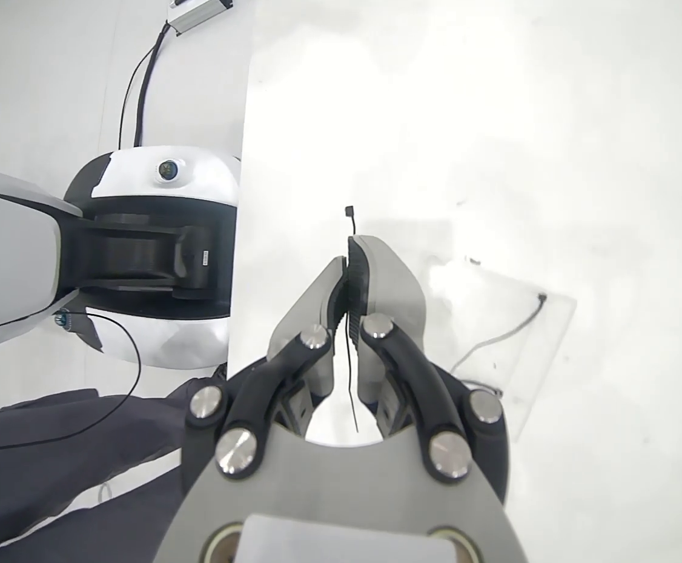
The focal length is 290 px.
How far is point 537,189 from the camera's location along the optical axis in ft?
0.635

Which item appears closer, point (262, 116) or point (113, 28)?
point (262, 116)

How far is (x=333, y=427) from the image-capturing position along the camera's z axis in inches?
10.01

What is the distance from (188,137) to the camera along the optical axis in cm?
114.5

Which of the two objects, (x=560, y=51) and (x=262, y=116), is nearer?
(x=560, y=51)

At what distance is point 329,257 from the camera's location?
0.243 meters

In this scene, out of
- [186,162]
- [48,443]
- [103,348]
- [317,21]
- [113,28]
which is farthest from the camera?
[113,28]

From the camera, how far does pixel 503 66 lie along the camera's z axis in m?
0.192

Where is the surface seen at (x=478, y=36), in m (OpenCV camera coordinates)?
(0.104, -0.182, 0.195)

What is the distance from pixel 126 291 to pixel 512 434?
971 mm

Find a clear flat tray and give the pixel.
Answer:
(524,372)

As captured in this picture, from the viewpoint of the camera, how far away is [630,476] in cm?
18.9

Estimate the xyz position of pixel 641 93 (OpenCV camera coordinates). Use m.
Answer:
(0.200, -0.124, 0.168)

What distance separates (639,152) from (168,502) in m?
0.816

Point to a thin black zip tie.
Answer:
(350, 366)

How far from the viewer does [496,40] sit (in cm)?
19.2

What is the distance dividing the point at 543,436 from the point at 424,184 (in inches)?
7.78

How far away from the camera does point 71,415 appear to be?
559 millimetres

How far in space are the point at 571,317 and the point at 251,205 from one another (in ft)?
0.865
